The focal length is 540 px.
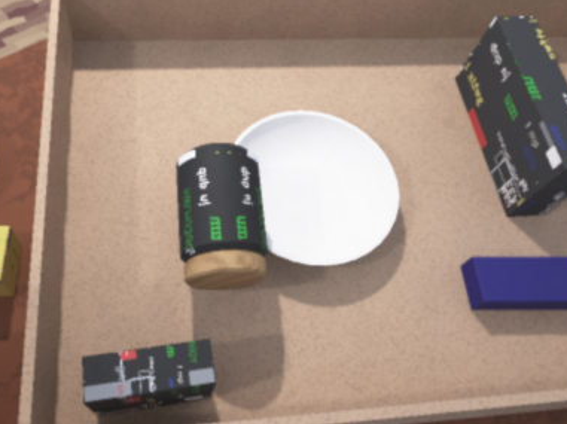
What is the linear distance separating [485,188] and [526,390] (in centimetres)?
18.6

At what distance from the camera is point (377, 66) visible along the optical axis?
59.1cm

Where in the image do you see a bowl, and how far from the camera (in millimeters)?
(322, 188), 504 millimeters

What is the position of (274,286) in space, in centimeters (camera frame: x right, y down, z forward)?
(-0.8, 6.2, 45.6)

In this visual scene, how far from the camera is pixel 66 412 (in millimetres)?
382

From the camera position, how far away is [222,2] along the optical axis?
0.53 metres

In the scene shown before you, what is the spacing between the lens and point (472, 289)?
47.6 cm

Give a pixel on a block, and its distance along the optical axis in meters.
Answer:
(526, 283), 0.472 meters

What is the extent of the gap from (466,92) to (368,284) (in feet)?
0.81

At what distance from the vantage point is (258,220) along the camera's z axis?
392mm

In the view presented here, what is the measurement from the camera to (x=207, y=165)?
39.1cm

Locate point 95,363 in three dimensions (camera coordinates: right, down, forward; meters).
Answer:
(-0.119, 0.096, 0.335)

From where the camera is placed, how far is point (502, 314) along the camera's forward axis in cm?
48.3

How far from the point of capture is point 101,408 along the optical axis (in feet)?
1.16
